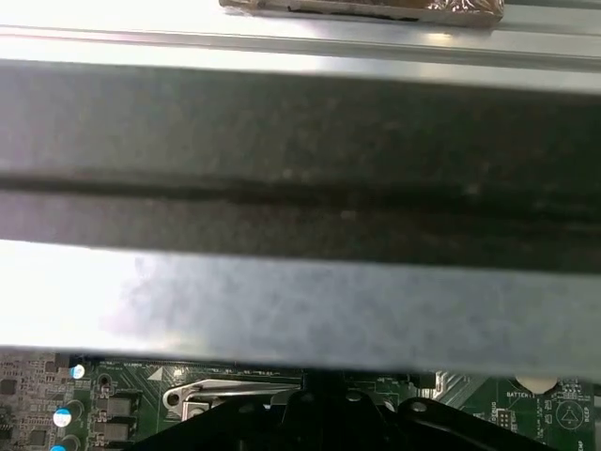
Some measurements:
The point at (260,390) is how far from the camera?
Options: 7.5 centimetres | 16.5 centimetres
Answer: 16.5 centimetres
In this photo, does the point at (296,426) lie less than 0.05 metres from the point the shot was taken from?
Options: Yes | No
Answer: No
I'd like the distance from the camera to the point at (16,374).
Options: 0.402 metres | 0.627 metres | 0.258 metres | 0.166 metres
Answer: 0.166 metres
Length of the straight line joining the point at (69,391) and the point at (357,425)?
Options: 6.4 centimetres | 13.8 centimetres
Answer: 13.8 centimetres
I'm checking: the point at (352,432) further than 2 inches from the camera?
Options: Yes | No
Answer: Yes
